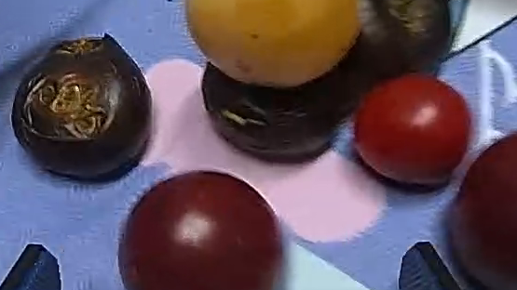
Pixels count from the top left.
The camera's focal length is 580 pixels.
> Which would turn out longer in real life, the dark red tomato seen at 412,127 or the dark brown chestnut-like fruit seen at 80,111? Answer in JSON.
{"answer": "dark brown chestnut-like fruit"}
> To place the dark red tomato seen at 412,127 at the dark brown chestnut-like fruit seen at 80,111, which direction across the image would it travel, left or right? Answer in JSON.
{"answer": "left"}
